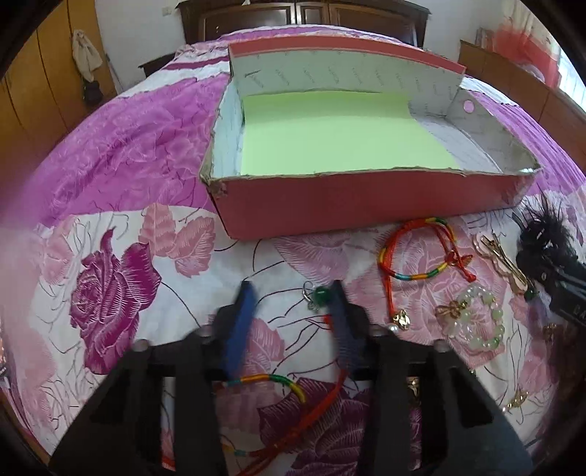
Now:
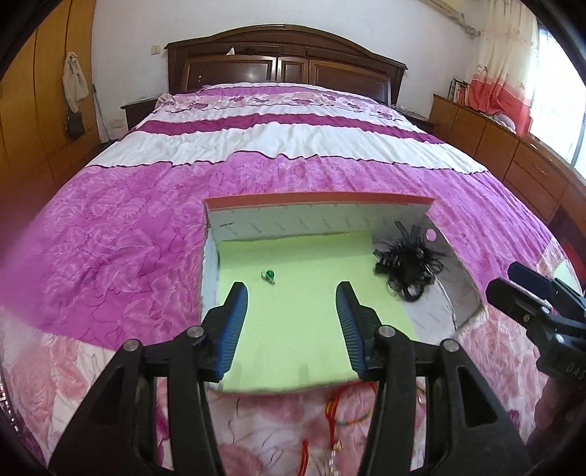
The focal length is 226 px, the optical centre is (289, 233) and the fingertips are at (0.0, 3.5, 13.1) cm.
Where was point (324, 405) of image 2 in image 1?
[376, 254]
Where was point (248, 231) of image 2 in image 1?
[274, 82]
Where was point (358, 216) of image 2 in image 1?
[389, 72]
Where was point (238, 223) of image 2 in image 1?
[264, 72]
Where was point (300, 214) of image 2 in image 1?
[329, 62]
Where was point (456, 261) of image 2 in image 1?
[500, 127]
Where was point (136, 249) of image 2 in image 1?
[156, 125]
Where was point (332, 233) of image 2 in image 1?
[364, 90]
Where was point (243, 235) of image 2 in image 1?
[269, 88]
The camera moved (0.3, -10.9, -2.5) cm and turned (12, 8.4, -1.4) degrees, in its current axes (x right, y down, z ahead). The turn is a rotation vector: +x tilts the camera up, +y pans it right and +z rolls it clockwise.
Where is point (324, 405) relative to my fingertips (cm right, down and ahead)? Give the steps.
Match in image 1: (376, 254)
Lens distortion: too large to triangulate
Depth by eye ≈ 14.7 cm
Right of the camera ≈ 3.0 cm
Down from the camera ≈ 14.4 cm
From the fingertips = (right, down, depth) - fingertips = (3.0, 14.4, 14.7) - (0.0, 3.5, 13.1) = (3.0, 10.9, 1.6) cm
Between the fingers? no
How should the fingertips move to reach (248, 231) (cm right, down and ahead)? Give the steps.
Match in image 1: (274, 82)
Lens distortion: too large to triangulate
Depth by eye ≈ 23.9 cm
Right of the camera = (x - centre x) · depth / focal length = (248 - 289) · 23.9 / 226 = -4.3 cm
Down from the camera = (y - centre y) · depth / focal length = (231 - 233) · 23.9 / 226 = -0.2 cm
From the fingertips = (right, down, depth) - fingertips = (-4.3, -0.2, 23.9) - (0.0, 3.5, 13.1) = (-4.3, -3.7, 10.8) cm
Between the fingers? no
